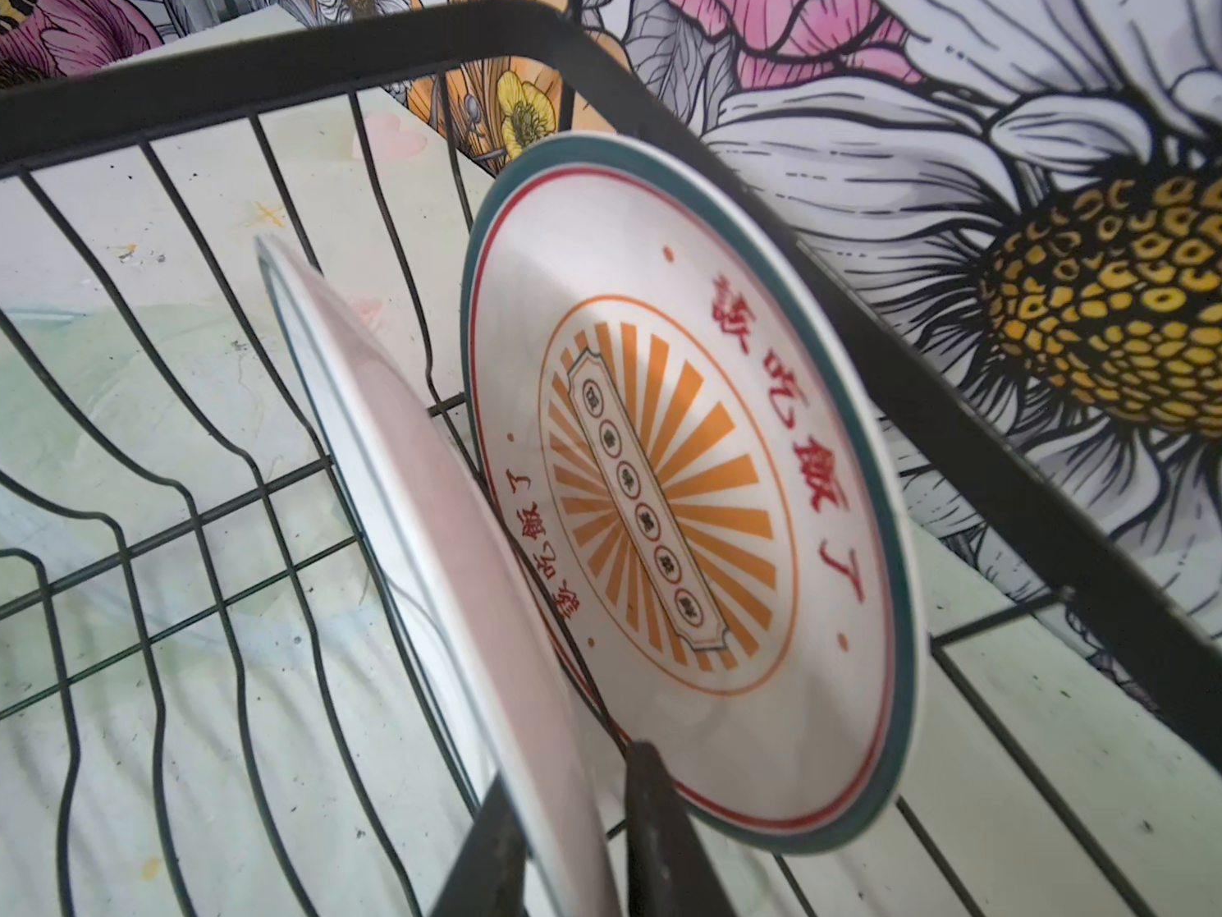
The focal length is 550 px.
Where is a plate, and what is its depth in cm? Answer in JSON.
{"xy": [693, 484], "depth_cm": 13.2}
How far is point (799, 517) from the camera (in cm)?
10.2
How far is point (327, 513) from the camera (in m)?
0.250
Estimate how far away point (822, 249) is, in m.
0.228
